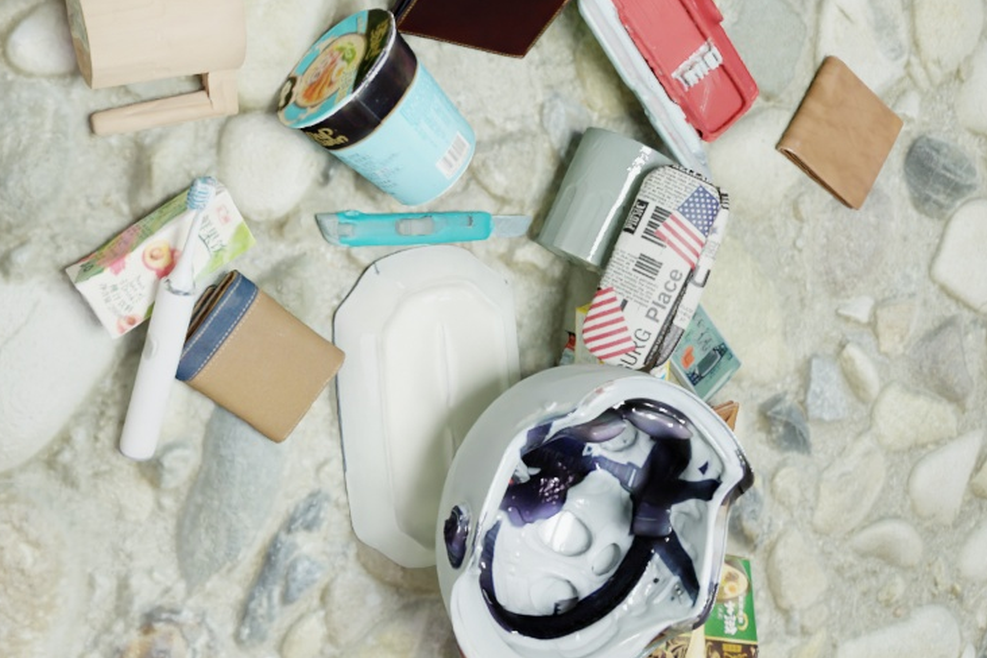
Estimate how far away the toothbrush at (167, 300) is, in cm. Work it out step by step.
Edge pixels: (205, 176), (135, 460)
Physical span parallel to the image plane ≈ 20.1 cm
Span in the image = √((205 - 135)² + (460 - 176)²) = 292 px
Focal length ≈ 1240 px
Distance from the camera = focal length · physical span / span in the image = 1240 · 20.1 / 292 = 85.4 cm
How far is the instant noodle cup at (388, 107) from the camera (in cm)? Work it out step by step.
Edge pixels: (308, 48), (471, 159)
Physical span parallel to the image plane ≈ 14.5 cm
Span in the image = √((471 - 308)² + (159 - 48)²) = 197 px
Distance from the camera = focal length · physical span / span in the image = 1240 · 14.5 / 197 = 91.3 cm
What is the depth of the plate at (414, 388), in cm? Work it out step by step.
Edge pixels: (410, 249), (432, 567)
Physical span parallel to the image plane ≈ 25.4 cm
Span in the image = √((432 - 410)² + (567 - 249)²) = 319 px
Distance from the camera = focal length · physical span / span in the image = 1240 · 25.4 / 319 = 98.7 cm
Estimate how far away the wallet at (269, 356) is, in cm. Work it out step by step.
Edge pixels: (194, 307), (316, 400)
Physical span parallel to the image plane ≈ 11.3 cm
Span in the image = √((316 - 194)² + (400 - 307)²) = 153 px
Distance from the camera = focal length · physical span / span in the image = 1240 · 11.3 / 153 = 91.6 cm
